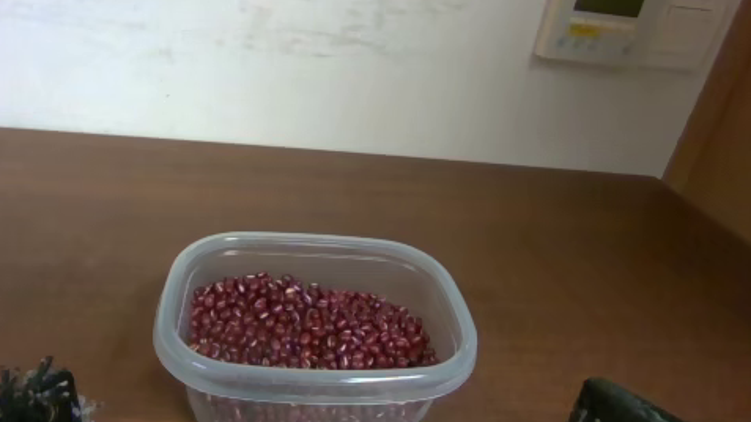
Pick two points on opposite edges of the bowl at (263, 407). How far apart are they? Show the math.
Real size: about 15.4 cm
Edge pixels: (155, 340), (476, 340)
Size in the image = 476 - 155 = 321 px
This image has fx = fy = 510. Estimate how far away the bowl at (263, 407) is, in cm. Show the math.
Distance from the camera = focal length * real size / size in the image = 510 * 15.4 / 321 = 24.5 cm
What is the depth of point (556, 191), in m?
0.610
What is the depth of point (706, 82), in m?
0.626
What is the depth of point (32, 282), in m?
0.361
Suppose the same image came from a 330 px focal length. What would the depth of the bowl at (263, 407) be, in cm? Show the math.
Distance from the camera = focal length * real size / size in the image = 330 * 15.4 / 321 = 15.8 cm
